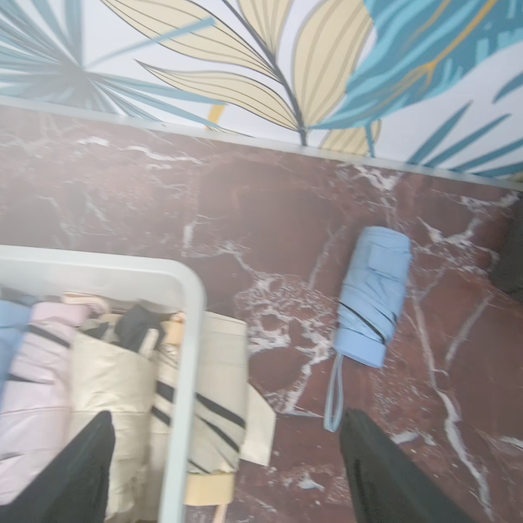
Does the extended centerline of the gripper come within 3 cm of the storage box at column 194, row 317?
nope
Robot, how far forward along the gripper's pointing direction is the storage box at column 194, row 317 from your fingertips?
11.5 cm
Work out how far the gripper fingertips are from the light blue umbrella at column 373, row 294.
29.7 cm
